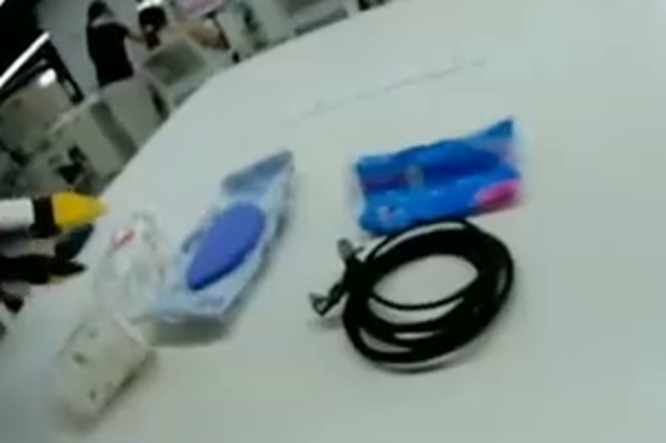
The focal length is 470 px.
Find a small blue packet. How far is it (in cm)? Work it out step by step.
Pixel: (436, 173)
Edges: (357, 200), (516, 161)
Size in the image = √((516 - 357)² + (200 - 161)²) = 164 px
Actual size ≈ 13.0 cm
Depth = focal length · actual size / size in the image = 470 · 13.0 / 164 = 37.3 cm
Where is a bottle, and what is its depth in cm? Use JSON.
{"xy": [133, 251], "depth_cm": 41.5}
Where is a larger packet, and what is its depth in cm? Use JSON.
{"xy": [226, 235], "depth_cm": 43.1}
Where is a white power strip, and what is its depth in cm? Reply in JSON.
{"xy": [102, 353], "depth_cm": 31.0}
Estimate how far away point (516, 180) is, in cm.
32.6
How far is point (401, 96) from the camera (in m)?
0.552
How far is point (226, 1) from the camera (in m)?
3.305
